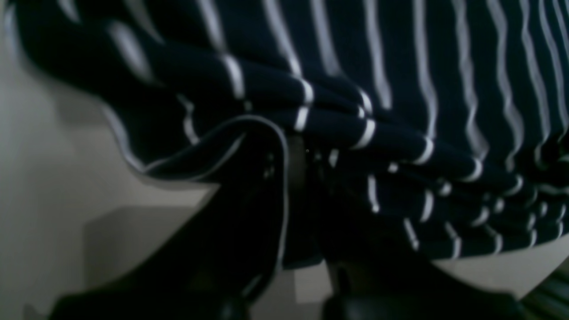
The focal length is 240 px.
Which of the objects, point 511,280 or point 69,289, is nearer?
point 69,289

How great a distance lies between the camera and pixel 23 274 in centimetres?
9.1

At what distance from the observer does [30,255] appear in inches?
3.58

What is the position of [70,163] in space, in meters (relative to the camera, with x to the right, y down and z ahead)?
(-0.084, 0.000, 0.092)

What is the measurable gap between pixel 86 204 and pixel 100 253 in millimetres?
21

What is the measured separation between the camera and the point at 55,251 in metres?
0.093

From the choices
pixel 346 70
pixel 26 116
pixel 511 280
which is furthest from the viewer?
pixel 511 280

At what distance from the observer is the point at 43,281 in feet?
0.305

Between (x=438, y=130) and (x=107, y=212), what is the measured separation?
0.170 m

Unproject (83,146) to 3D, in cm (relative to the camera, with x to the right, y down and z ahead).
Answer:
(-7.7, -0.6, 9.0)

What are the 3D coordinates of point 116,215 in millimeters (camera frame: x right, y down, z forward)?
(-70, 21, 97)

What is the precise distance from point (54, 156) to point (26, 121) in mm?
15

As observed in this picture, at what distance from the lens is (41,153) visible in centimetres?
8.9

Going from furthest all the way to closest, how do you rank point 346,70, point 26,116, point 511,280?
point 511,280, point 346,70, point 26,116

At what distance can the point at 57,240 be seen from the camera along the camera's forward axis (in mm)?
93

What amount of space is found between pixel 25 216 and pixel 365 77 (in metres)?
0.158

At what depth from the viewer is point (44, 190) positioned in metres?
0.090

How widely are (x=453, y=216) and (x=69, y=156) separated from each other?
0.194 m

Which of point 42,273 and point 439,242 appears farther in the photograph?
point 439,242

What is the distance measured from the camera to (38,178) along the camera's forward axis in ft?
0.293

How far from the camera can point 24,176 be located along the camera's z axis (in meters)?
0.088

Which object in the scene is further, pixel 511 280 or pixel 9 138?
pixel 511 280
